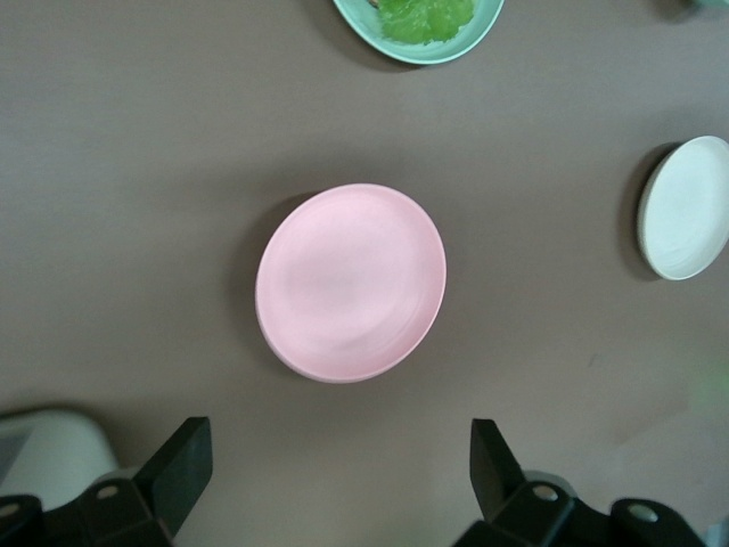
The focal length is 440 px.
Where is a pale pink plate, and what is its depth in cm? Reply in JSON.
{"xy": [350, 284], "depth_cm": 45.3}
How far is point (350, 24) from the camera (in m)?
0.37
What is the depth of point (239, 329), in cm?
42.4
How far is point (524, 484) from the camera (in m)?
0.11
